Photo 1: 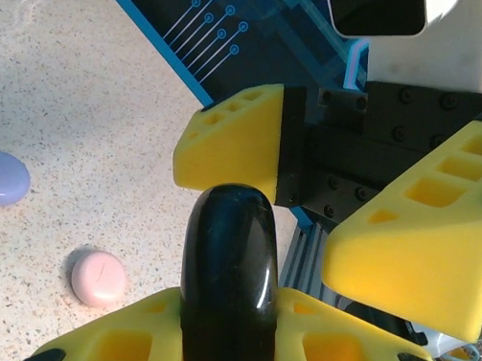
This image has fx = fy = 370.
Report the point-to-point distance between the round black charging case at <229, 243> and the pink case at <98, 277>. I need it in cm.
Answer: 27.5 cm
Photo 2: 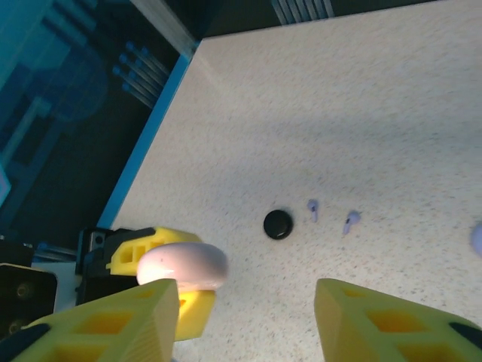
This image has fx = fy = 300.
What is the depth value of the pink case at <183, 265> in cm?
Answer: 14.3 cm
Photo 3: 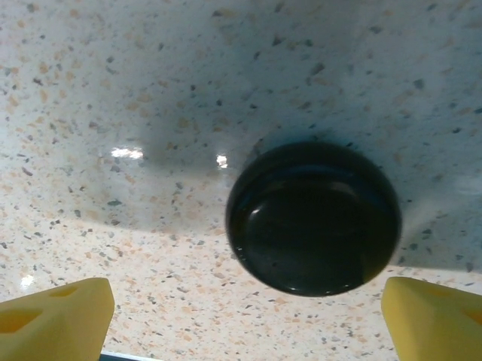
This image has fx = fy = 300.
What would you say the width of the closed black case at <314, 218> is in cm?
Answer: 4.9 cm
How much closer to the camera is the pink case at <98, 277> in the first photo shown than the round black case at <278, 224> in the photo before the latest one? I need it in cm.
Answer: 14.5 cm
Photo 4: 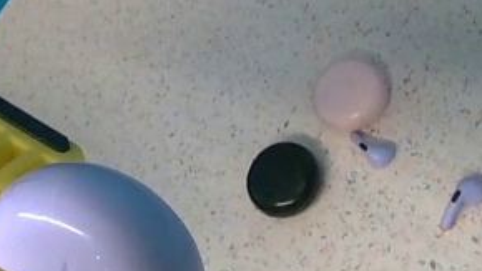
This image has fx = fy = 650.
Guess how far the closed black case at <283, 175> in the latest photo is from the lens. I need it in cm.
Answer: 40.8 cm
